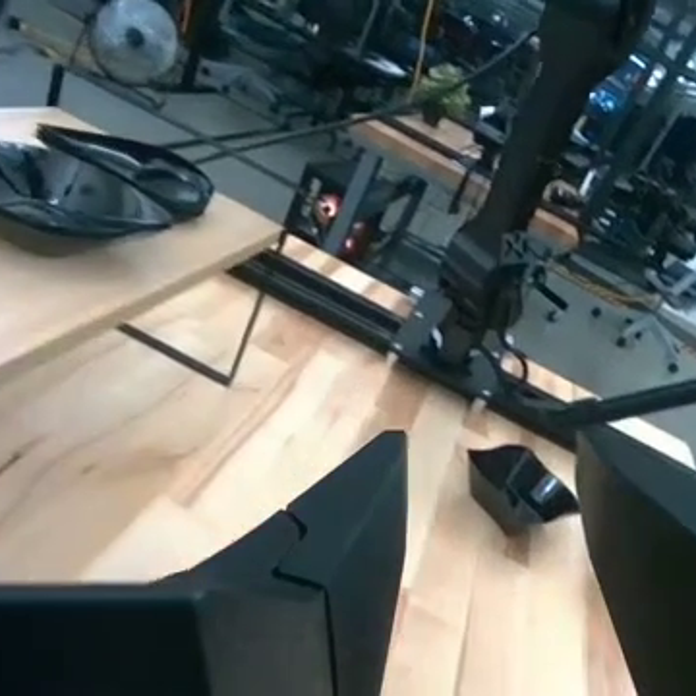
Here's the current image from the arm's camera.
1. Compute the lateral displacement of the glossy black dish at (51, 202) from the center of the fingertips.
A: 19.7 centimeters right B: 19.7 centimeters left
B
